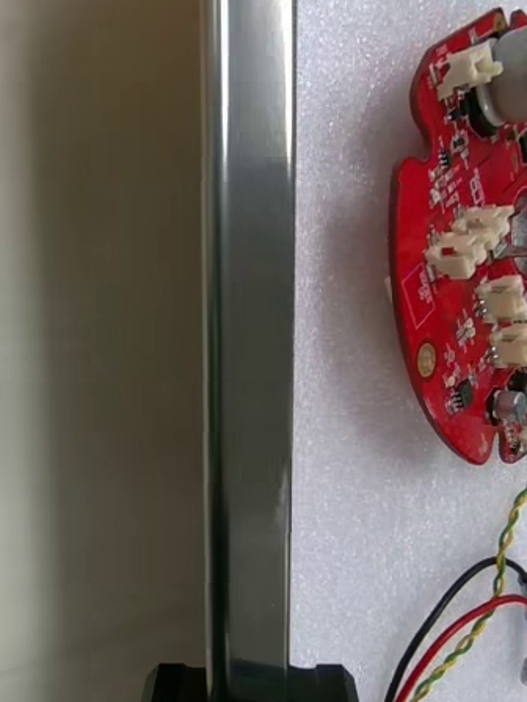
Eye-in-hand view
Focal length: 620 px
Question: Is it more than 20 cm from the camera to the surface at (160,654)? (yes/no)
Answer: no

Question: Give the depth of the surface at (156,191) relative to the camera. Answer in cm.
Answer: In camera coordinates, the surface at (156,191) has a depth of 13.0 cm.

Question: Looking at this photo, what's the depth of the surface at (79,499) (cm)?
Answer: Judging by eye, the surface at (79,499) is 12.9 cm from the camera.

